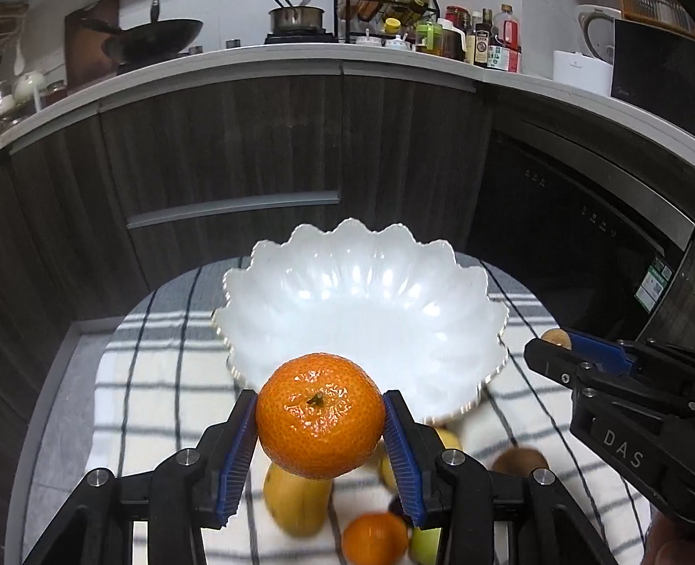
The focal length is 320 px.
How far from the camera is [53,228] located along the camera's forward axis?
617mm

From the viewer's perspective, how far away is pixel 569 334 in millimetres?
158

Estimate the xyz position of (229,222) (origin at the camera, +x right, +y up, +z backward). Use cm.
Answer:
(-30.6, 16.2, -78.4)

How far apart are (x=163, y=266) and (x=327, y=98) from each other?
637 millimetres

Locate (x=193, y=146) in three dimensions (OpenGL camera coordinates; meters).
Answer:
(-0.354, 0.334, -0.641)

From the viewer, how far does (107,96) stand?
1.600 feet

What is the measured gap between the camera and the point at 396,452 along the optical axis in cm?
8.5

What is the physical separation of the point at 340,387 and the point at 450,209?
89.5 cm

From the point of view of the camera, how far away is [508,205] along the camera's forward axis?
716mm

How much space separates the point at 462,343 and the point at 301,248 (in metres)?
0.216

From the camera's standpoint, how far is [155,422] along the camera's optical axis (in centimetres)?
23.4

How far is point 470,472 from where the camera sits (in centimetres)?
6.3

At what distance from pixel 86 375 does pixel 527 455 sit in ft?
3.843

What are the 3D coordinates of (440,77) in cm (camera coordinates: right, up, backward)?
(24.1, 51.7, -65.0)

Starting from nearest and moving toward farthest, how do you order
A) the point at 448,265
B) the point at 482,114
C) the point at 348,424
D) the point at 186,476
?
the point at 186,476 → the point at 348,424 → the point at 448,265 → the point at 482,114

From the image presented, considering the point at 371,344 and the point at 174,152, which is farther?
the point at 174,152

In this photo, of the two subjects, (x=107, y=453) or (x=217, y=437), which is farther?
(x=107, y=453)

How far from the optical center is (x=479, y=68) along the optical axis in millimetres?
623

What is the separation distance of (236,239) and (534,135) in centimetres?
79.2

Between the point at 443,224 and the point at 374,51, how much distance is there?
1.762 ft

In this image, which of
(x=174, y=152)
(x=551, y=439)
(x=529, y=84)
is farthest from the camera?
(x=174, y=152)

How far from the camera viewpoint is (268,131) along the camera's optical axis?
669 millimetres
